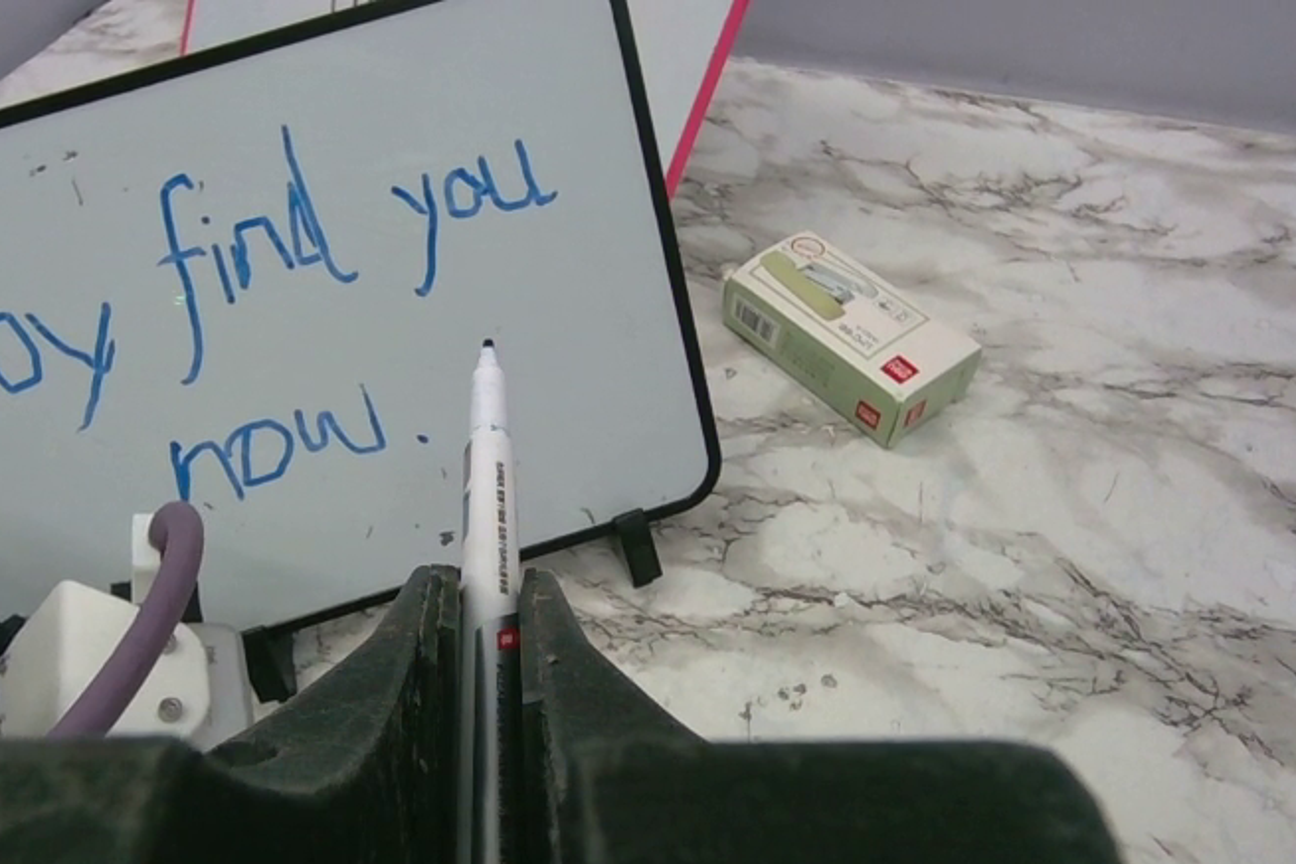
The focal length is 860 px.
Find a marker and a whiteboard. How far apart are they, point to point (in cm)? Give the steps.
Marker: at (487, 683), depth ~ 11.9 cm
Whiteboard: at (103, 366), depth ~ 30.8 cm
Offset in the image plane ~ 16.2 cm
Depth offset = 30.8 - 11.9 = 18.9 cm
Total distance = sqrt(offset in the image plane**2 + depth offset**2) = sqrt(16.2**2 + 18.9**2) = 24.9 cm
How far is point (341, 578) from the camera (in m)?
0.347
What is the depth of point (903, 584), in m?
0.360
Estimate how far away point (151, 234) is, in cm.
29.7
